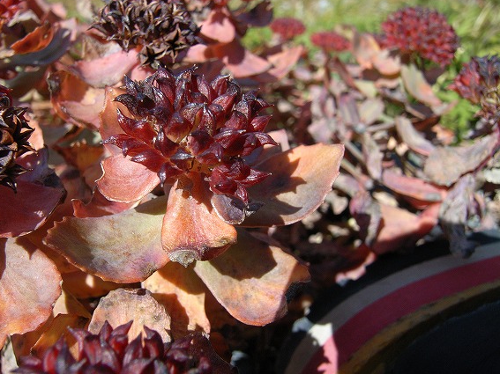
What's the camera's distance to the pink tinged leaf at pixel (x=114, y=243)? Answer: The pink tinged leaf at pixel (x=114, y=243) appears at a camera distance of 16.6 cm.
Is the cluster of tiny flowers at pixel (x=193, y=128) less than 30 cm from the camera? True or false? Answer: True
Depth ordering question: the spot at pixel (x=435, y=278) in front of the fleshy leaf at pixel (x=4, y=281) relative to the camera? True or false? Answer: False
